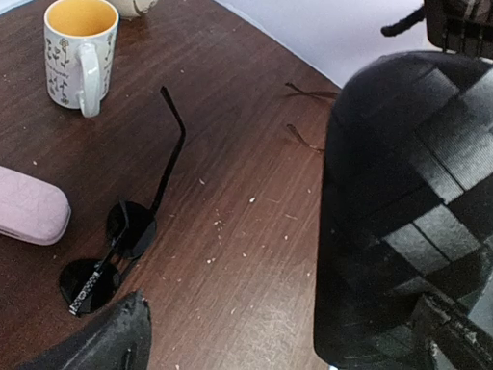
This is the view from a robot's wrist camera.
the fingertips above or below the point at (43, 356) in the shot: above
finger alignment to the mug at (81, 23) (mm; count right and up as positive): -252, 91
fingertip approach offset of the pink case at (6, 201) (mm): 122
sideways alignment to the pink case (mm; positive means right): -259
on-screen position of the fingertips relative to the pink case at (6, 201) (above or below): below
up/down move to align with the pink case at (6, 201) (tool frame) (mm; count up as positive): -53
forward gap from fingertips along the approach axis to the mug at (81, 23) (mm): 304
